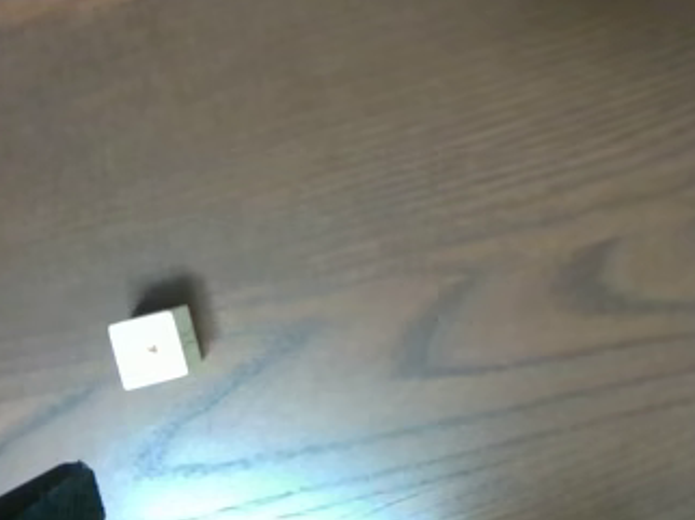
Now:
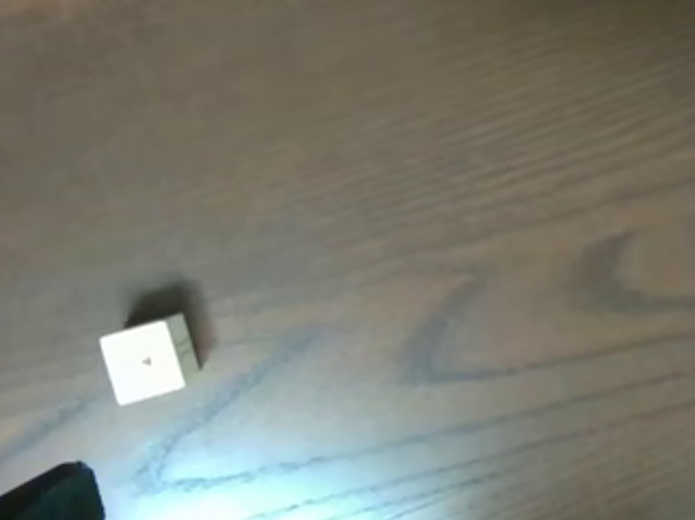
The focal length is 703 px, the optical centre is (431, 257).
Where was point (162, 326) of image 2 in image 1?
[168, 316]
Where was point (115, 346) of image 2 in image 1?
[122, 334]
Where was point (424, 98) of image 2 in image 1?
[422, 105]
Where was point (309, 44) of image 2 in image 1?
[315, 52]
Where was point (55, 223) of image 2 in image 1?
[68, 215]
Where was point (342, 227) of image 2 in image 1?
[341, 226]
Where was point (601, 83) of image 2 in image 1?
[591, 95]
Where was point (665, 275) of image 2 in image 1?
[649, 279]
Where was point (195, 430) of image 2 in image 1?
[196, 417]
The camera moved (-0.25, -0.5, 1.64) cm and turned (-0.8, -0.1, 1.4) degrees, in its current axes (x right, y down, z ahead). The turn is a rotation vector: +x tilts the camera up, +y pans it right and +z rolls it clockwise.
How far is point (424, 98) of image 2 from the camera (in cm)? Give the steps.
Match in image 1: (422, 105)
Lens distortion: small
Corrected for the turn = (422, 105) rotated by (0.8, 0.1, -1.4) degrees = (419, 95)
Disparity in x = 419 - 424 = -5 px, too small to triangulate
Estimated depth ≈ 33.6 cm
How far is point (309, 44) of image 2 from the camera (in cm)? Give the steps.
Match in image 1: (315, 52)
Lens distortion: small
Corrected for the turn = (315, 52) rotated by (0.8, 0.1, -1.4) degrees = (311, 44)
Disparity in x = 311 - 309 = 2 px, too small to triangulate
Estimated depth ≈ 33.2 cm
